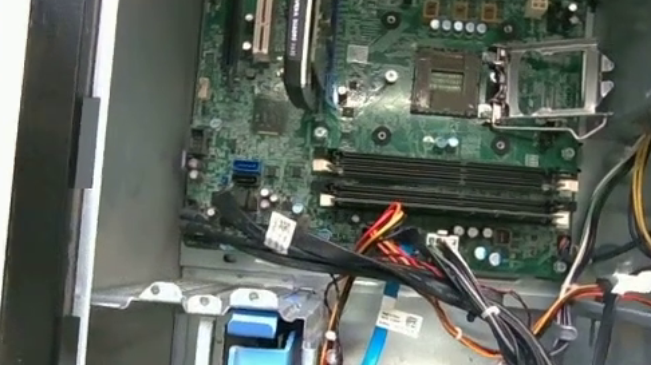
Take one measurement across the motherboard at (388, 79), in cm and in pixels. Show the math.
True size ≈ 24.1 cm
Opposite edges: (200, 60), (585, 99)
Apparent size = √((585 - 200)² + (99 - 60)²) = 387 px
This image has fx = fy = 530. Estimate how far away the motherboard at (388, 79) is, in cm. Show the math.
Distance = focal length · true size / apparent size = 530 · 24.1 / 387 = 33.0 cm
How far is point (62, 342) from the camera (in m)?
0.18
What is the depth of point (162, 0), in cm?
27.3
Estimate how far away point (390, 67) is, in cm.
33.7
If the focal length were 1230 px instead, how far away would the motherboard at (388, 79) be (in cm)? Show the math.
Distance = focal length · true size / apparent size = 1230 · 24.1 / 387 = 76.6 cm
